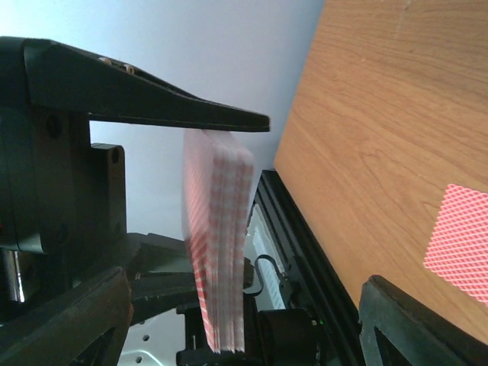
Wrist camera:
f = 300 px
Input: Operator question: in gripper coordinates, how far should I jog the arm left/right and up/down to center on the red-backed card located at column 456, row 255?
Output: 13.6 centimetres right / 5.5 centimetres down
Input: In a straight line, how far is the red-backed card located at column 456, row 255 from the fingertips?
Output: 17.0 centimetres
